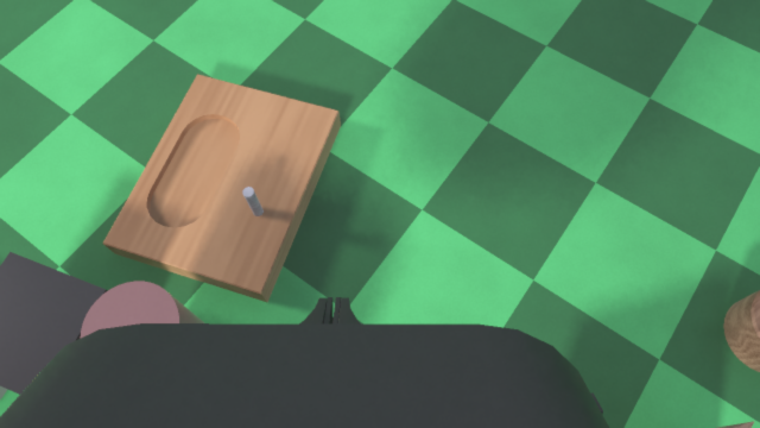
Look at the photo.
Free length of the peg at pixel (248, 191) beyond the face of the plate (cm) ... 2
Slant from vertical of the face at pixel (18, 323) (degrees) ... 90
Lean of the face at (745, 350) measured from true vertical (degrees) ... 0
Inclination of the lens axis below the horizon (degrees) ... 65
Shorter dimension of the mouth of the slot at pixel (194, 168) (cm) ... 3
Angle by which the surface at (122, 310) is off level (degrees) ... 0
